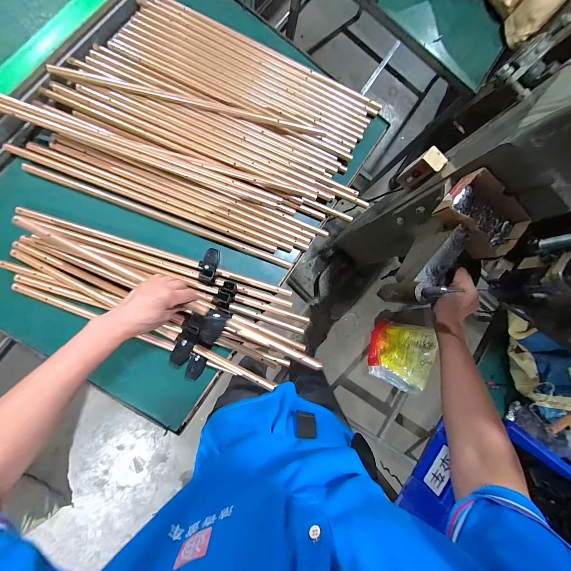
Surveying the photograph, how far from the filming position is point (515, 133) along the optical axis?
406 mm

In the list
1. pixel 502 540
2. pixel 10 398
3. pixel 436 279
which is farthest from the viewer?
pixel 436 279

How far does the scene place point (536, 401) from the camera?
0.624 meters

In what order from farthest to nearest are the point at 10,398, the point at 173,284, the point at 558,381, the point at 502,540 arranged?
the point at 558,381
the point at 173,284
the point at 10,398
the point at 502,540

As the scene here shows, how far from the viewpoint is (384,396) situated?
139.5 centimetres

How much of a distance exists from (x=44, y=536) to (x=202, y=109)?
1.747 meters

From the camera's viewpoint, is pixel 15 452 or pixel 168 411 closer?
pixel 15 452

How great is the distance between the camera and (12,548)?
7.83 inches

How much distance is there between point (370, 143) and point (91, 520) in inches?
71.91

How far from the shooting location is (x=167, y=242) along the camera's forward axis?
1.960ft

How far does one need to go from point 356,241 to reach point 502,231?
0.640 m

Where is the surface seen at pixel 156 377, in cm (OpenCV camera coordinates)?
(-28.5, 20.3, 56.6)

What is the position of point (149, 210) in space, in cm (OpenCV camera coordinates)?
(-30.9, -16.9, 58.4)

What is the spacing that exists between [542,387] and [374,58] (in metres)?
1.628

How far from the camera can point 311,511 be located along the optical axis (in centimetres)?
22.9

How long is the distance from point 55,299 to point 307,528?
1.965 ft

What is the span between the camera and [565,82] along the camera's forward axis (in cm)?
40.4

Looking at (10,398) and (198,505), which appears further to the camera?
(10,398)

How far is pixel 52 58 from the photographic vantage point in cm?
51.9

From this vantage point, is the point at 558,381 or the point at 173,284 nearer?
the point at 173,284

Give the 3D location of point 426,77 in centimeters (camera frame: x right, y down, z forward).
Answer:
(79.4, -117.1, 144.8)

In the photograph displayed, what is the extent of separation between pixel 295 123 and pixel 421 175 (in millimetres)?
331

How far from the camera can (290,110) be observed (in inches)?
24.64
